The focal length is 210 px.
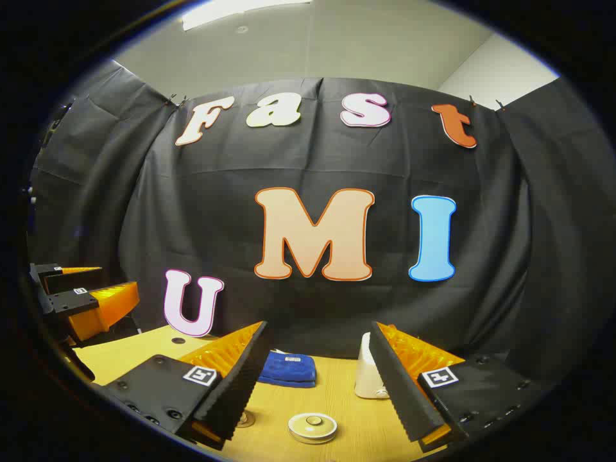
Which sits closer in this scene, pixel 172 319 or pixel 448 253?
pixel 448 253

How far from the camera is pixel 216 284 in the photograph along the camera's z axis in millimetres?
676

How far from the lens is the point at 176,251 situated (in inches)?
27.35

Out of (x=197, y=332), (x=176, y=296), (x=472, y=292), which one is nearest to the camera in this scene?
(x=472, y=292)

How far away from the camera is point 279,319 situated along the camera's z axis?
0.66m

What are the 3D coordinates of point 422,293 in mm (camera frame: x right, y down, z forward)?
(366, 228, 561)

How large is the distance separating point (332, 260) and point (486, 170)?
740 mm

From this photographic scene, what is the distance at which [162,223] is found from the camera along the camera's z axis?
67.4cm

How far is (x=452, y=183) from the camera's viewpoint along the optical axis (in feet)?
1.93

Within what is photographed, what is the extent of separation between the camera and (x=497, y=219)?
1.676ft

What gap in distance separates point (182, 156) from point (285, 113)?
0.48 metres

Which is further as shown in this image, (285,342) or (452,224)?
(285,342)

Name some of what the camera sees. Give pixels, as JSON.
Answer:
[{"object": "small knob", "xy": [314, 420]}, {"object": "round disc", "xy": [244, 419]}, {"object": "wooden table", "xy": [357, 423]}]

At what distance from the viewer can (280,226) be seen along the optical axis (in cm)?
66.1

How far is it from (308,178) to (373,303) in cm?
51.8

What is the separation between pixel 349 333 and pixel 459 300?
15.52 inches

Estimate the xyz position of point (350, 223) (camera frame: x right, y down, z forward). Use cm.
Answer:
(13.1, -2.7, 63.5)

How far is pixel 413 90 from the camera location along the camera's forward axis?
0.69 metres
